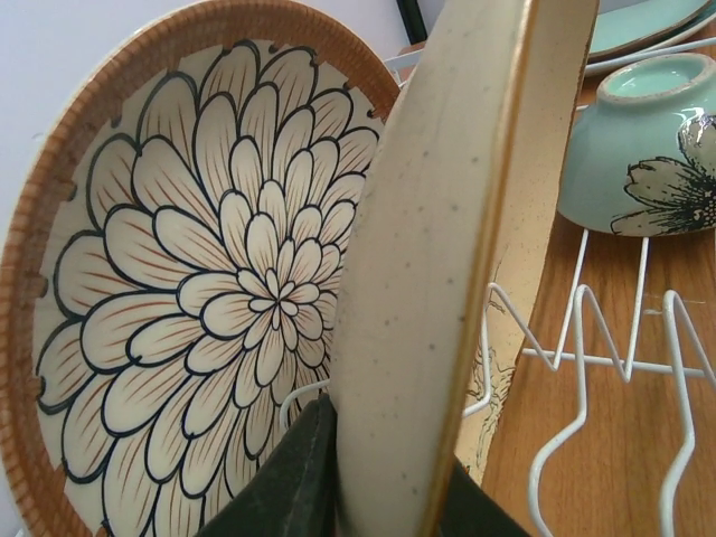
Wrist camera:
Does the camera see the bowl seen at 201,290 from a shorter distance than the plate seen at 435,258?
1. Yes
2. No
2
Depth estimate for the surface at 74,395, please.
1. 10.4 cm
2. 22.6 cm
1
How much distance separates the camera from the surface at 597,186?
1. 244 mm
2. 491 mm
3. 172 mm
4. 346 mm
1
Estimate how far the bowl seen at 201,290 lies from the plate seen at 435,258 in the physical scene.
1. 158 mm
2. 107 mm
2
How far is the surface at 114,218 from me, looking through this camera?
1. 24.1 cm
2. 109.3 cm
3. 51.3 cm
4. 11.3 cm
4
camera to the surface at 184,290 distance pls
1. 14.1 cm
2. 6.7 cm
1
